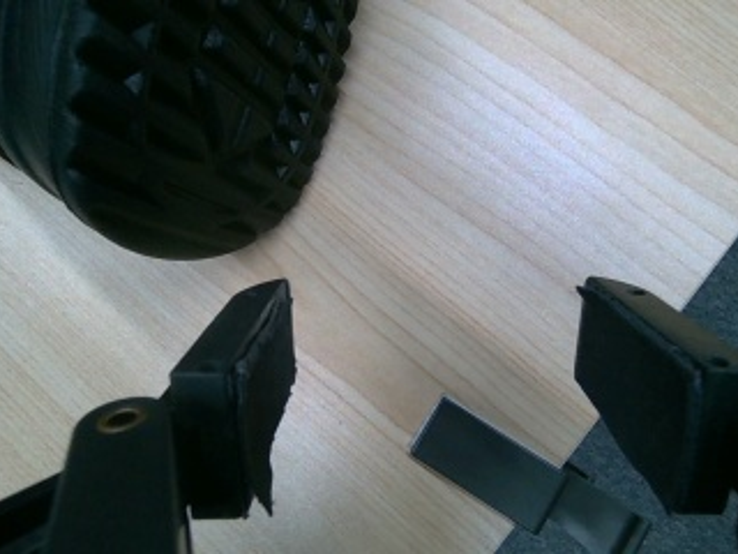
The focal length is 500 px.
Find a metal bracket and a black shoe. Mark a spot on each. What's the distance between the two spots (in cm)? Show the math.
Metal bracket: at (522, 485), depth ≈ 15.2 cm
Black shoe: at (155, 102), depth ≈ 10.4 cm
Difference in the image plane ≈ 13.4 cm
Depth difference = 15.2 − 10.4 = 4.8 cm
Total distance = √(difference in the image plane² + depth difference²) = √(13.4² + 4.8²) = 14.2 cm
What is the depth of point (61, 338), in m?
0.168
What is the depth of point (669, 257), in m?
0.162
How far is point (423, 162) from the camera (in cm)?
17.0
